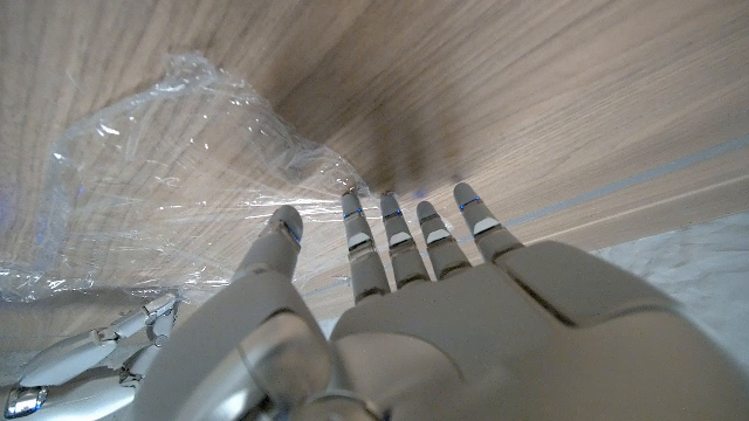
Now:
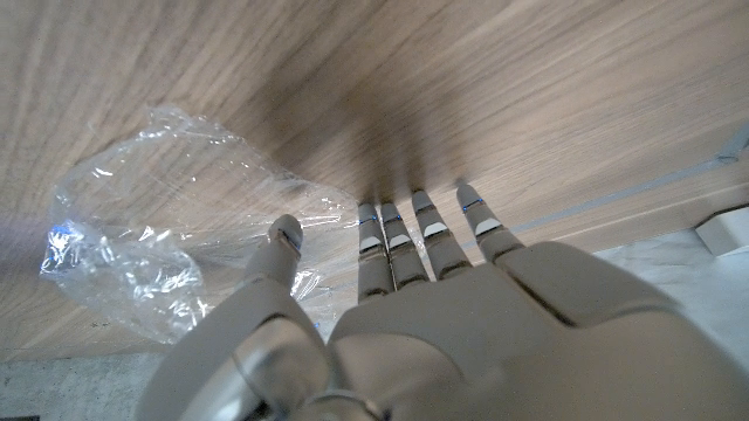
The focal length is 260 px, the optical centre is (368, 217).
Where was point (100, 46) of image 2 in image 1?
out of view
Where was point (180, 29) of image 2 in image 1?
out of view
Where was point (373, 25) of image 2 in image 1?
out of view
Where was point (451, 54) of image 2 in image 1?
out of view
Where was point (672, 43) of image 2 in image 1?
out of view
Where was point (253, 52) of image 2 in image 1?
out of view
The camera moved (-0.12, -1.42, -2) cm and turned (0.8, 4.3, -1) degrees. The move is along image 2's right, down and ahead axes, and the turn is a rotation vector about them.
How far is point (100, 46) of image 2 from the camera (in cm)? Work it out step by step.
Match in image 1: out of view, so can't triangulate
Depth ≈ 8.7 cm
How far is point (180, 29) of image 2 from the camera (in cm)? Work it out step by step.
Match in image 1: out of view, so can't triangulate
Depth ≈ 8.6 cm
